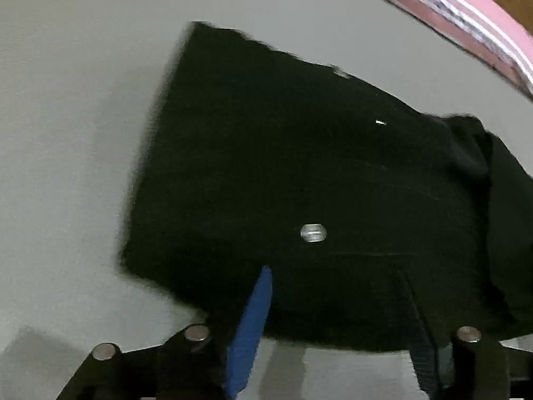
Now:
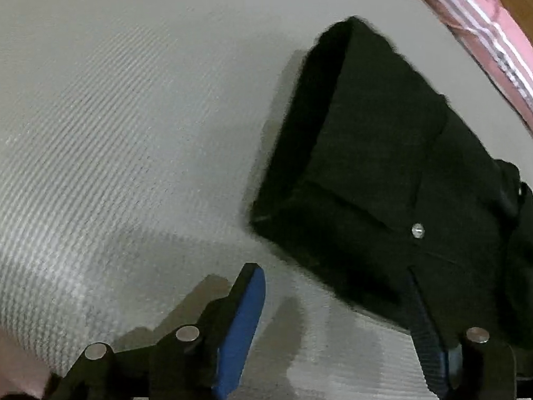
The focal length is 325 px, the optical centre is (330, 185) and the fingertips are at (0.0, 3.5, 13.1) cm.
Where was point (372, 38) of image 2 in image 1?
[214, 34]
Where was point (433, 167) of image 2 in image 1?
[333, 151]
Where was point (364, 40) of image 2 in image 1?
[204, 39]
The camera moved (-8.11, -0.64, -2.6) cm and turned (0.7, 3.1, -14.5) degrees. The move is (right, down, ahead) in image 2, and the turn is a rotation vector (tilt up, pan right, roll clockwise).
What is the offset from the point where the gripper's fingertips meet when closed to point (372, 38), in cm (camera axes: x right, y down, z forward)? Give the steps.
Match in image 1: (214, 34)
Lens distortion: too large to triangulate
Estimated depth ≈ 18.3 cm
Right of the camera ≈ 2.5 cm
Down from the camera ≈ -9.0 cm
Offset = (right, down, depth) - fingertips = (2.5, -9.0, 18.3) - (0.0, 3.5, 13.1) = (2.5, -12.5, 5.2) cm
Between the fingers? no
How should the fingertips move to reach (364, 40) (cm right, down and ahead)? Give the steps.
Match in image 1: (204, 39)
Lens distortion: too large to triangulate
Estimated depth ≈ 17.8 cm
Right of the camera ≈ 2.0 cm
Down from the camera ≈ -8.6 cm
Offset = (right, down, depth) - fingertips = (2.0, -8.6, 17.8) - (0.0, 3.5, 13.1) = (2.0, -12.1, 4.7) cm
Between the fingers? no
